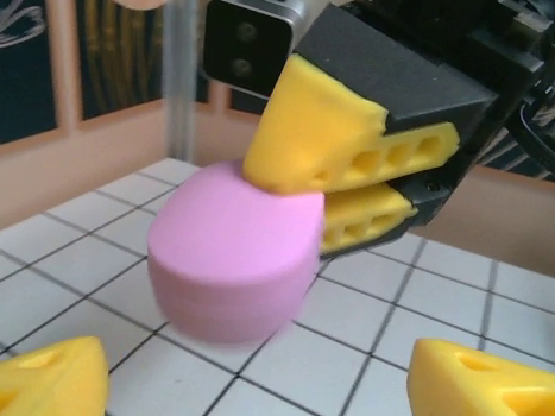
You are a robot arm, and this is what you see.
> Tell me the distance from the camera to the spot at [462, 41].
approximately 15.1 centimeters
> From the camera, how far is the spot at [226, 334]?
approximately 11.2 centimeters
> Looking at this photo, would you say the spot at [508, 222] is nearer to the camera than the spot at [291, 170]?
no
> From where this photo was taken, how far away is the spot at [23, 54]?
approximately 58.9 centimeters
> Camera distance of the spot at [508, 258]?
approximately 75.5 centimeters
